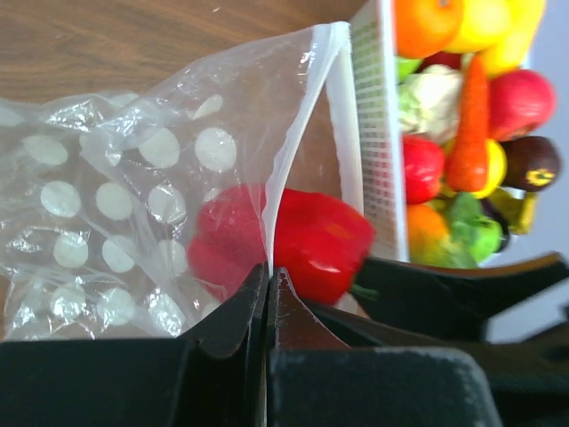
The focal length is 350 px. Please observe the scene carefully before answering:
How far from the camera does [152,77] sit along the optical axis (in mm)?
299

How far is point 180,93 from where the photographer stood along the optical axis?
280mm

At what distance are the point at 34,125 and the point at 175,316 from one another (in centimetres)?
17.2

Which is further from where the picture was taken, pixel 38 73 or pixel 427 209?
pixel 427 209

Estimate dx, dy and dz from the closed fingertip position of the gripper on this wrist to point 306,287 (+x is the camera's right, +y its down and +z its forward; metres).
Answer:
(0.015, 0.007, 0.006)

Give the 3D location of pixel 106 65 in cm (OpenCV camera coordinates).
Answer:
(-15.0, -12.3, 28.0)

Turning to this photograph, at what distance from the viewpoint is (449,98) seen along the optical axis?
374 millimetres

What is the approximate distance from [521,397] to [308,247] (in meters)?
0.09

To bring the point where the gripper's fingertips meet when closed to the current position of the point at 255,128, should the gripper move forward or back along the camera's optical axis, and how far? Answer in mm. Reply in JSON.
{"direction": "forward", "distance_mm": 124}

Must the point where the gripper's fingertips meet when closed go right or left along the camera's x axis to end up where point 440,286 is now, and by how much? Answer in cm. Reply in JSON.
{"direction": "right", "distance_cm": 9.0}

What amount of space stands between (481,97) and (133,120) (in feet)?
1.09

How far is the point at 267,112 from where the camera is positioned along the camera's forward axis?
0.27 metres

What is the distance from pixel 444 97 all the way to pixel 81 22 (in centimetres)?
34.7

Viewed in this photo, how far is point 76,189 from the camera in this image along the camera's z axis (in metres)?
0.25

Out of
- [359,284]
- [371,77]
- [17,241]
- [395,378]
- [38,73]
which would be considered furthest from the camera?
[371,77]

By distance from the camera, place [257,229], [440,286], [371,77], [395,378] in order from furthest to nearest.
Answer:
[371,77] → [440,286] → [257,229] → [395,378]

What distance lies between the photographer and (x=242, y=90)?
278 mm

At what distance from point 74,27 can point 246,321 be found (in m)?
0.29

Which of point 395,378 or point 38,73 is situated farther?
point 38,73

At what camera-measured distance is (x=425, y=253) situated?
1.178ft

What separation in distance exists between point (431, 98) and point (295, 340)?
0.37 m

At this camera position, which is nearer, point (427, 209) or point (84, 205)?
point (84, 205)

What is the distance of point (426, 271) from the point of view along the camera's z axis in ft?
0.62

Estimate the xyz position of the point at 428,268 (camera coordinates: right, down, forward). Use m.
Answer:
(0.078, 0.029, 0.195)

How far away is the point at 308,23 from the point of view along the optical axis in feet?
1.23

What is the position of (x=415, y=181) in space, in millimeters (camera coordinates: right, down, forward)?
(132, -37, 365)

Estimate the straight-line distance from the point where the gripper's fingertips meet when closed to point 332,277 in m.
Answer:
0.03
